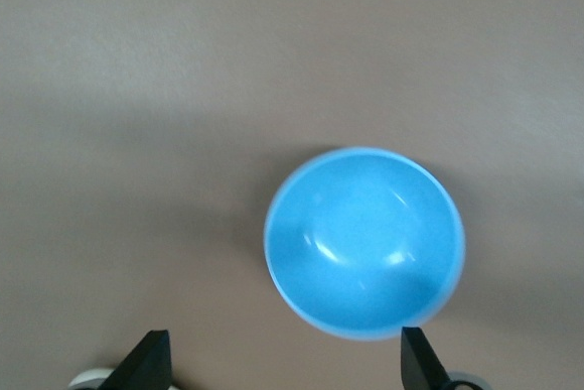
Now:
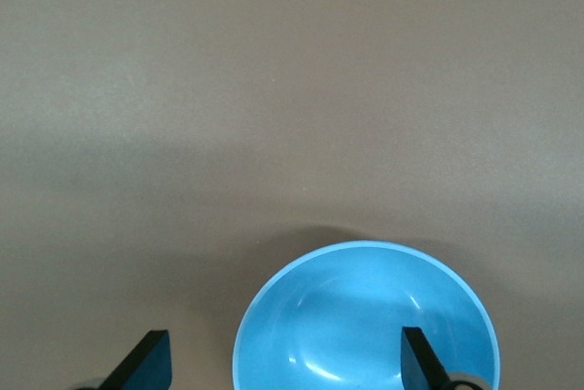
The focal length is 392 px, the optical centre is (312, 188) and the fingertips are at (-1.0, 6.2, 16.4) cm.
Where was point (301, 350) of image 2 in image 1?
[315, 236]
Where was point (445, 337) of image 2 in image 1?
[425, 232]
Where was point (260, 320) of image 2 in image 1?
[284, 208]
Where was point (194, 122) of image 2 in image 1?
[236, 60]
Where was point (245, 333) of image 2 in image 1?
[273, 219]
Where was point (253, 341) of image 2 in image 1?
[279, 226]
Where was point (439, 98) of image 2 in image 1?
[435, 45]
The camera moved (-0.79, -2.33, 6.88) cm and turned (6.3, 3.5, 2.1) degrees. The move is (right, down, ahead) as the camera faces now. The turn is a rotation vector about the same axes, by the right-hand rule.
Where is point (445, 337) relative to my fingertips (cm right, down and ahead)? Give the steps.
Same point in image 1: (425, 232)
Lens distortion: small
Corrected for the turn = (425, 232) rotated by (-6.3, -3.5, -2.1) degrees = (404, 272)
Parallax in y = 272 − 337 = -65 px
Pixels from centre = 272 − 188 = 84 px
Depth = (focal length × move down − pixels from centre × move ahead) / parallax = (392 × (-2.33) − 84 × 6.88) / (-65) = (-913.36 − 577.92) / (-65) = -1491.28 / (-65) = 22.9 cm
Right of the camera = (x − centre x) × depth / focal length = (445 − 312) × 22.9 / 392 = 7.8 cm
Down from the camera = (y − centre y) × depth / focal length = (337 − 188) × 22.9 / 392 = 8.7 cm
From the fingertips = (right, down, depth) − fingertips = (7.8, 8.7, 22.9) − (-1.0, 6.2, 16.4) = (8.8, 2.5, 6.5) cm
Between the fingers? no
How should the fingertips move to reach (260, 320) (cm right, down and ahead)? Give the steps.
Same point in image 1: (284, 208)
Lens distortion: small
Corrected for the turn = (284, 208) rotated by (-6.3, -3.5, -2.1) degrees = (261, 253)
Parallax in y = 253 − 320 = -67 px
Pixels from centre = 253 − 188 = 65 px
Depth = (focal length × move down − pixels from centre × move ahead) / parallax = (392 × (-2.33) − 65 × 6.88) / (-67) = (-913.36 − 447.2) / (-67) = -1360.56 / (-67) = 20.3 cm
Right of the camera = (x − centre x) × depth / focal length = (260 − 312) × 20.3 / 392 = -2.7 cm
Down from the camera = (y − centre y) × depth / focal length = (320 − 188) × 20.3 / 392 = 6.8 cm
From the fingertips = (right, down, depth) − fingertips = (-2.7, 6.8, 20.3) − (-1.0, 6.2, 16.4) = (-1.7, 0.6, 3.9) cm
Between the fingers? no
